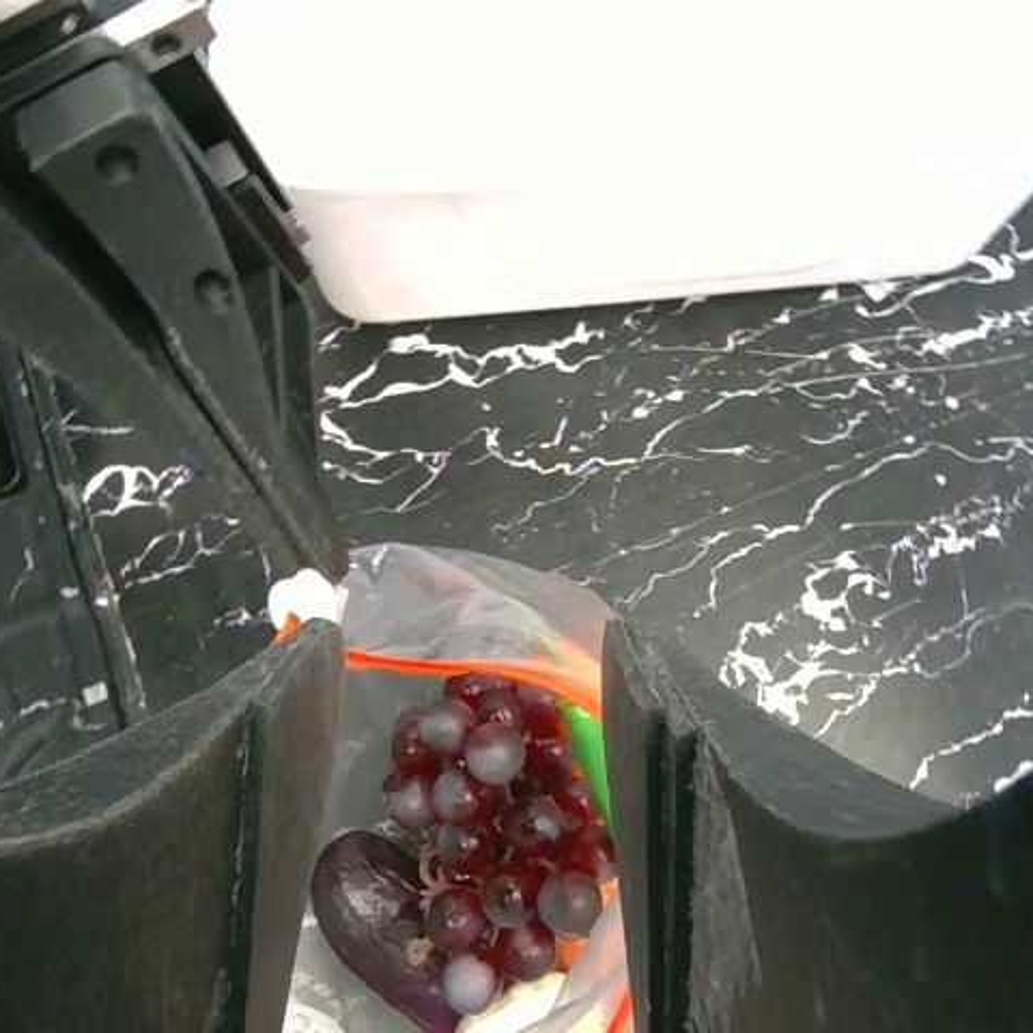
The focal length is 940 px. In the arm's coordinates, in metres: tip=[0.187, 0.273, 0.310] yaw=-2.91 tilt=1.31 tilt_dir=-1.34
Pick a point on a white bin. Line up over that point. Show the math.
White bin: pixel (536, 156)
Where the gripper would land: (476, 799)
Gap right in the image: about 0.023 m
Gap up in the image: about 0.245 m
Image right, in the arm's axes = (cos(yaw), sin(yaw)) = (cos(-2.91), sin(-2.91)) = (-0.973, -0.230)
Image up, in the arm's axes = (-sin(yaw), cos(yaw)) = (0.230, -0.973)
Move = gap right * image right + gap up * image up = 0.023 * (-0.973, -0.230) + 0.245 * (0.230, -0.973) = (0.034, -0.244) m
New position = tip + move = (0.187, 0.273) + (0.034, -0.244) = (0.221, 0.029) m
Distance to move = sqrt(0.034^2 + (-0.244)^2) = 0.246 m
Already lined up (within 0.02 m)? 0.246 >= 0.02, so no
